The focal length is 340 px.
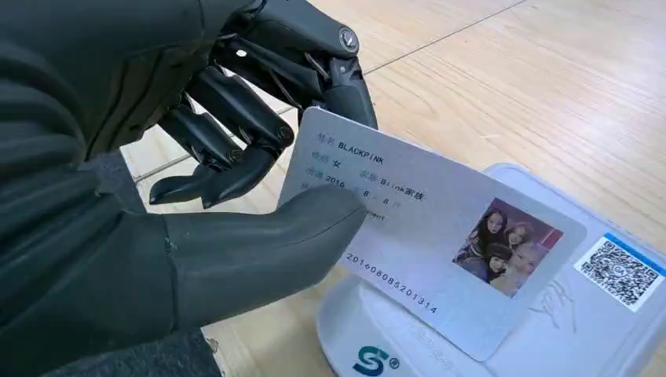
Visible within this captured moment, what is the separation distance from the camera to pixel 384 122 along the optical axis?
0.684 feet

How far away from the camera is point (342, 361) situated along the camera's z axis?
114 millimetres

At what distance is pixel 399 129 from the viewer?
0.203 metres
